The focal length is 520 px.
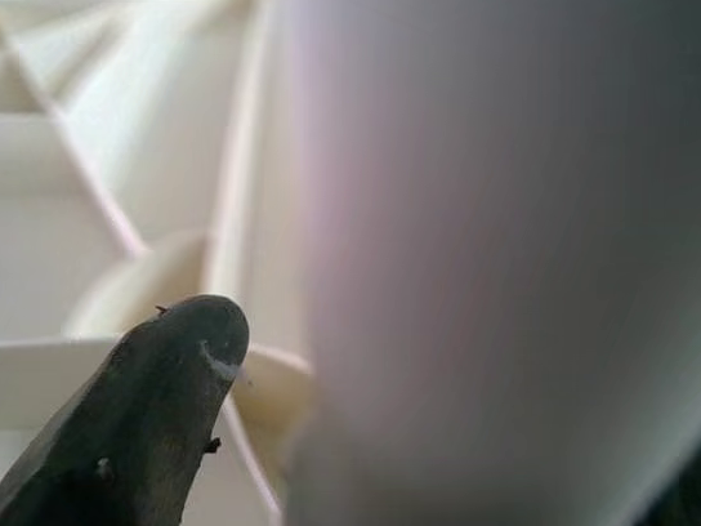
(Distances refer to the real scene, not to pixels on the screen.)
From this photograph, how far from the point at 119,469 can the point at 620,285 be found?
7.8 cm

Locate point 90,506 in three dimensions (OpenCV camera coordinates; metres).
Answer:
(-0.029, 0.027, 0.057)

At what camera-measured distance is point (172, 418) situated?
70 mm

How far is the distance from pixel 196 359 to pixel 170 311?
0.041ft

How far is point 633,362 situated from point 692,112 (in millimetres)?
43

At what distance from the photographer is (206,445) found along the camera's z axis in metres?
0.082

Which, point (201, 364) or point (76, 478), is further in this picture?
point (201, 364)

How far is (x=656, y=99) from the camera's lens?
87 mm

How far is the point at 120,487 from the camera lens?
60mm

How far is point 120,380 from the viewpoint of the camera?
0.221 ft

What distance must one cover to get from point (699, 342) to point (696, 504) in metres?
0.025

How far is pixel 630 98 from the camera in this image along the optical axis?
8.8cm

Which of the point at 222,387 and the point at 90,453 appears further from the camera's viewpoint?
the point at 222,387

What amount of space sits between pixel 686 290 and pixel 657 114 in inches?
1.17

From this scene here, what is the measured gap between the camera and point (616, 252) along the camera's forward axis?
8.7 centimetres

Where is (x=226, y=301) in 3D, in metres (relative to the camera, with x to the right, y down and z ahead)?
(-0.024, 0.007, 0.100)

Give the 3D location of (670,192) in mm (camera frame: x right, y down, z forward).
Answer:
(53, -12, 86)

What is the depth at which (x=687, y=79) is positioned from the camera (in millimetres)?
85

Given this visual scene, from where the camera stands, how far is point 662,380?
0.238 feet
